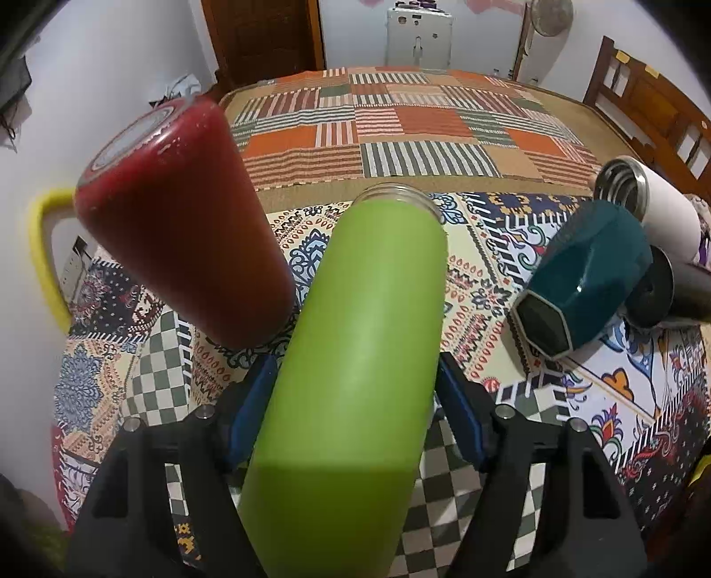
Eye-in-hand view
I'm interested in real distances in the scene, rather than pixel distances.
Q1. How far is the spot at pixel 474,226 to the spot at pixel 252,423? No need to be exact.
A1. Roughly 19 centimeters.

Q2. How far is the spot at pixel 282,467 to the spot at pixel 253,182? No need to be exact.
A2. Roughly 55 centimeters.

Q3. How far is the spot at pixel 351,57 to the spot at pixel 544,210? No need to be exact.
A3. Roughly 190 centimeters.

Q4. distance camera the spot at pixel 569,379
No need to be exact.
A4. The camera is 12 centimeters from the spot at pixel 569,379.

